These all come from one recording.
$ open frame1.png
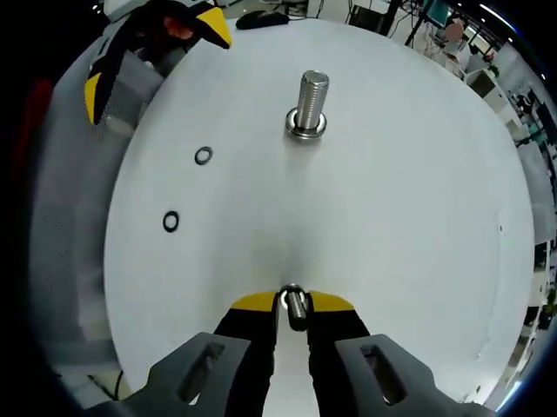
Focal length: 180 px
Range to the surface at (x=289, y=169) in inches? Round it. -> 6 inches
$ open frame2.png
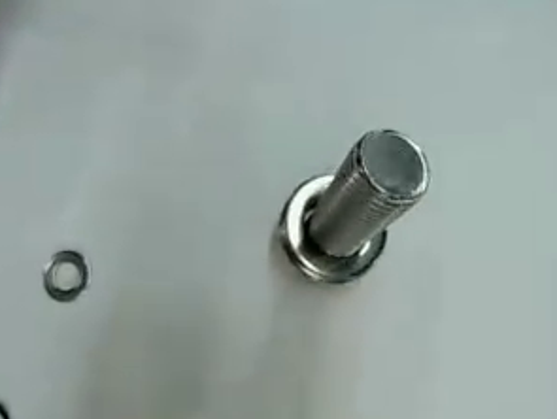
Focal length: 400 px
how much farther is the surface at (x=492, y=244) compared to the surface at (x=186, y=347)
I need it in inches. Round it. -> 1 inch
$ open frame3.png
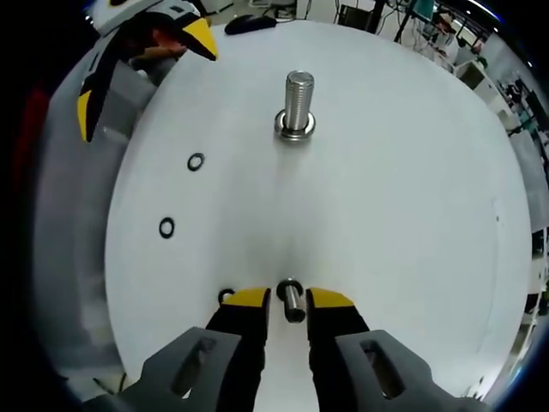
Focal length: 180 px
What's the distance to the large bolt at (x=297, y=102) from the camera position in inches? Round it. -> 4 inches
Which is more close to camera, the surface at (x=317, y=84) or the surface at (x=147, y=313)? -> the surface at (x=147, y=313)
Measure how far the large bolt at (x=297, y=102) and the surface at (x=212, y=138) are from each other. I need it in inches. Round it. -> 4 inches
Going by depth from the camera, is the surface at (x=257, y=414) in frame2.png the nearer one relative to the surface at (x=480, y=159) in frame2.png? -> yes
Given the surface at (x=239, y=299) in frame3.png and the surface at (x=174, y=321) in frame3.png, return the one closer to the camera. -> the surface at (x=239, y=299) in frame3.png
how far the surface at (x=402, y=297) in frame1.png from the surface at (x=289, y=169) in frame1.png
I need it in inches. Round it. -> 6 inches
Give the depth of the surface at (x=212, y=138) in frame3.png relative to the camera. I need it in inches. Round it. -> 6 inches
